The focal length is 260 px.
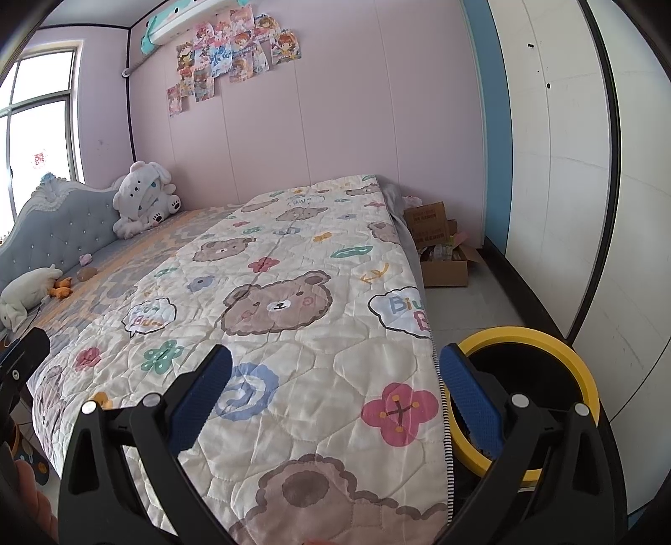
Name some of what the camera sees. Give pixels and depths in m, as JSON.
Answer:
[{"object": "bear quilt", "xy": [294, 294], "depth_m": 0.507}]

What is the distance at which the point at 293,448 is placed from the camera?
0.219m

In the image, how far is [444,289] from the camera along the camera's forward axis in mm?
1458

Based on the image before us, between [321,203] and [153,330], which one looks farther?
[321,203]

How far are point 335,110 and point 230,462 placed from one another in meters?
1.773

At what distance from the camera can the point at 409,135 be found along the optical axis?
4.745ft

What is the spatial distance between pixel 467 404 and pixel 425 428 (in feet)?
0.667

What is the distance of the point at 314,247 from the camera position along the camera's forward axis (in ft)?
2.387

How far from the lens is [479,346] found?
1.181 ft

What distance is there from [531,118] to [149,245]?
2.138 meters

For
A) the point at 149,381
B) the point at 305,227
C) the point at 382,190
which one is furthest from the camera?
the point at 382,190

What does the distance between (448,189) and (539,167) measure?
2.555ft

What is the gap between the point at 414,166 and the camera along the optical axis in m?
1.538

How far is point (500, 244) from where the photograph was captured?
136.2 cm

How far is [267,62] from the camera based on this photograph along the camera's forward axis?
131.0 cm

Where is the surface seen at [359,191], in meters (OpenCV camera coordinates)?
(0.124, -0.455, 1.402)

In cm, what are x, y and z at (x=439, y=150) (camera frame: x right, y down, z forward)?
(66.7, -79.3, 145.0)

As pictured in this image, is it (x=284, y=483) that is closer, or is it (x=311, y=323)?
(x=284, y=483)
